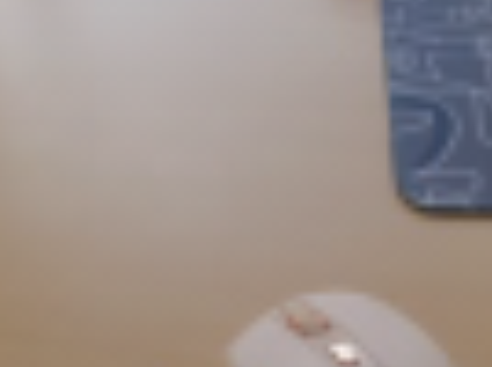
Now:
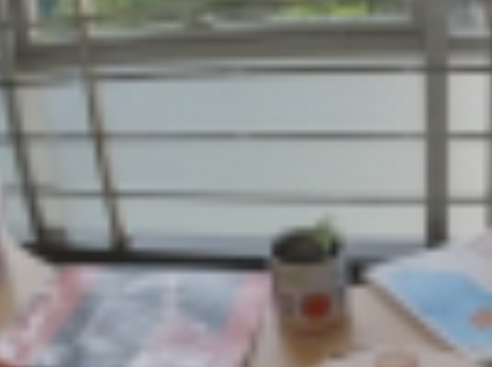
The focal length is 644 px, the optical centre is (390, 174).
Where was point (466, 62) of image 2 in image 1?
out of view
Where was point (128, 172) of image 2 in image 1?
out of view
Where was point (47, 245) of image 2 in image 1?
out of view
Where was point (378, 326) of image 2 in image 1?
out of view
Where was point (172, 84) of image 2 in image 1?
out of view
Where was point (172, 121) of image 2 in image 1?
out of view
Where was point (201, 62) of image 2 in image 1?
out of view
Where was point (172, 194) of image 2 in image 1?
out of view
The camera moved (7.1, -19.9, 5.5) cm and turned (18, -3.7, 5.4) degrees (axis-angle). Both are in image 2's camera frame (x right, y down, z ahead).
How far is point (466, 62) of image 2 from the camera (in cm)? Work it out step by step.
In image 1: out of view, so can't triangulate
Depth by eye ~ 189.5 cm
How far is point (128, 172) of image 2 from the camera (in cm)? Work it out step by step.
In image 1: out of view, so can't triangulate
Depth by eye ~ 215.0 cm
